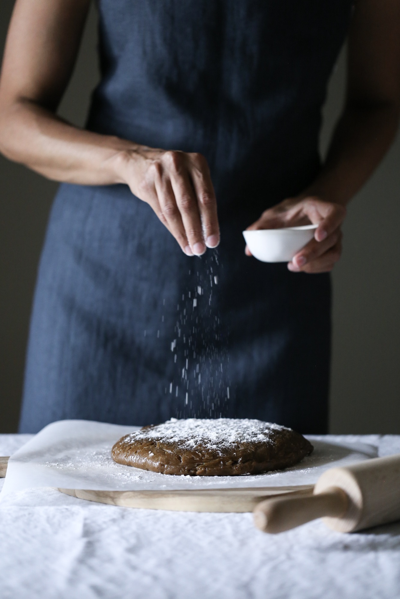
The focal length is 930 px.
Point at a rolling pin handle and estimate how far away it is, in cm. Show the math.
Pixel: (298, 509)
Edge pixels: (254, 519), (348, 499)
Apparent size = √((348 - 254)² + (519 - 499)²) = 96 px
Physical size ≈ 7.7 cm
Depth = focal length × physical size / apparent size = 930 × 7.7 / 96 = 74.6 cm
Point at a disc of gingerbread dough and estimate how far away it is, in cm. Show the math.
Pixel: (212, 447)
Edge pixels: (111, 450), (311, 447)
Apparent size = √((311 - 111)² + (450 - 447)²) = 200 px
Physical size ≈ 20.8 cm
Depth = focal length × physical size / apparent size = 930 × 20.8 / 200 = 96.7 cm
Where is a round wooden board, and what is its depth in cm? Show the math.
Pixel: (189, 497)
Edge pixels: (58, 490), (312, 491)
Apparent size = √((312 - 58)² + (491 - 490)²) = 254 px
Physical size ≈ 23.4 cm
Depth = focal length × physical size / apparent size = 930 × 23.4 / 254 = 85.7 cm
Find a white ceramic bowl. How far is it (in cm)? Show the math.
Pixel: (278, 242)
Edge pixels: (248, 247), (313, 236)
Apparent size = √((313 - 248)² + (247 - 236)²) = 66 px
Physical size ≈ 8.0 cm
Depth = focal length × physical size / apparent size = 930 × 8.0 / 66 = 112.7 cm
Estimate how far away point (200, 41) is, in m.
1.286
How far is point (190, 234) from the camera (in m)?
1.023
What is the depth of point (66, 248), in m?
1.344
